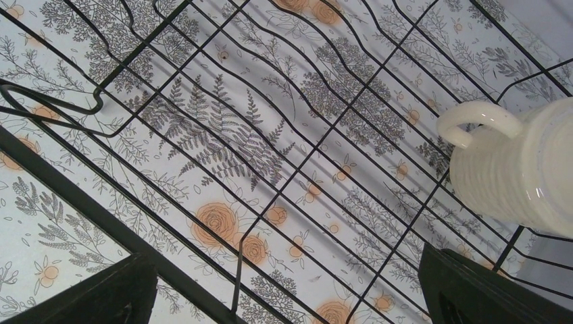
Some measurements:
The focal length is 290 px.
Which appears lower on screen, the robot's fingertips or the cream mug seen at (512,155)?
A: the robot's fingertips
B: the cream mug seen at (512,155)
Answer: A: the robot's fingertips
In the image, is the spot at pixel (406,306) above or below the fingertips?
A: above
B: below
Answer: B: below
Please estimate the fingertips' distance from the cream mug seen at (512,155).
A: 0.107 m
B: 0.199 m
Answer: B: 0.199 m
